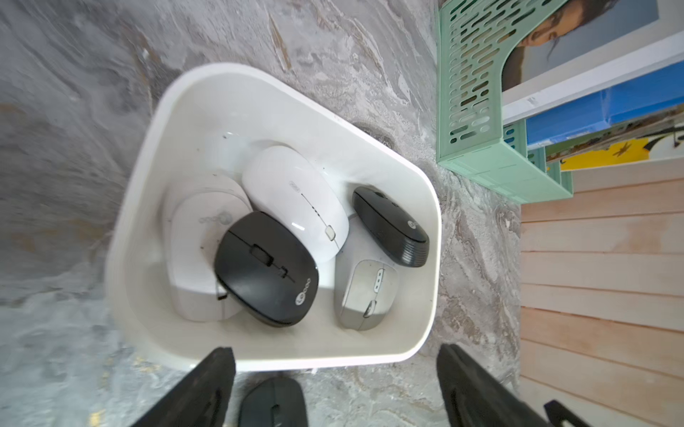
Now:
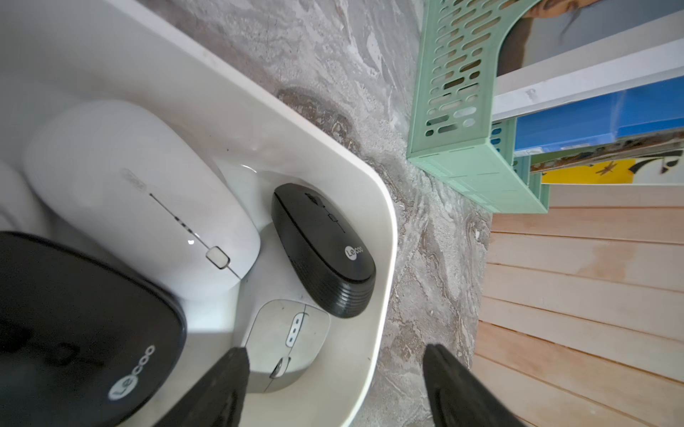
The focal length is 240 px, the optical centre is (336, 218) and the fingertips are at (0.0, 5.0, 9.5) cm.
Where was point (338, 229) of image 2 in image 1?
[400, 211]
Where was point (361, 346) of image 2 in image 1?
[424, 293]
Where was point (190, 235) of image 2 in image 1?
[318, 217]
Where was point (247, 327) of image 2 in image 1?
[349, 278]
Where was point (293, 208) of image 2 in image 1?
[369, 199]
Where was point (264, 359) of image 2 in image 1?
[360, 301]
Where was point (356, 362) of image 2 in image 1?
[421, 306]
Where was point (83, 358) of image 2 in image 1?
[289, 276]
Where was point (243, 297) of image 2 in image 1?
[339, 264]
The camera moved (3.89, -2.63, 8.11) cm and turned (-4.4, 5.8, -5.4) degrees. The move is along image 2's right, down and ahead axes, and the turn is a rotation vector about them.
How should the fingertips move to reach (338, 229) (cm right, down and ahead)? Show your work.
In image 1: (400, 211)
Lens distortion: small
Corrected for the turn = (400, 211) rotated by (4.4, -5.8, 5.4) degrees = (376, 198)
Disparity in x = 376 - 338 = 38 px
Pixels from centre = 376 - 336 = 40 px
Depth = (focal length · move right - pixels from centre · move ahead) / disparity = (240 · 3.89 - 40 · 8.11) / 38 = (933.6 - 324.4) / 38 = 609.2 / 38 = 16.0 cm
Right of the camera = (x - centre x) · depth / focal length = (338 - 336) · 16.0 / 240 = 0.1 cm
Down from the camera = (y - centre y) · depth / focal length = (229 - 218) · 16.0 / 240 = 0.7 cm
Offset = (right, down, depth) - fingertips = (0.1, 0.7, 16.0) - (0.0, 5.0, 9.5) = (0.1, -4.3, 6.5) cm
If I closed now, would that point be between the fingertips? no
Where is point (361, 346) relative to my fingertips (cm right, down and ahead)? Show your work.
In image 1: (424, 293)
Lens distortion: small
Corrected for the turn = (424, 293) rotated by (4.4, -5.8, 5.4) degrees = (390, 278)
Disparity in y = 278 - 346 = -68 px
Pixels from centre = 278 - 218 = 60 px
Depth = (focal length · move down - pixels from centre · move ahead) / disparity = (240 · (-2.63) - 60 · 8.11) / (-68) = (-631.2 - 486.6) / (-68) = -1117.8 / (-68) = 16.4 cm
Right of the camera ≈ 1.8 cm
Down from the camera ≈ 8.2 cm
Offset = (right, down, depth) - fingertips = (1.8, 8.2, 16.4) - (0.0, 5.0, 9.5) = (1.8, 3.2, 6.9) cm
If I closed now, would that point be between the fingertips? no
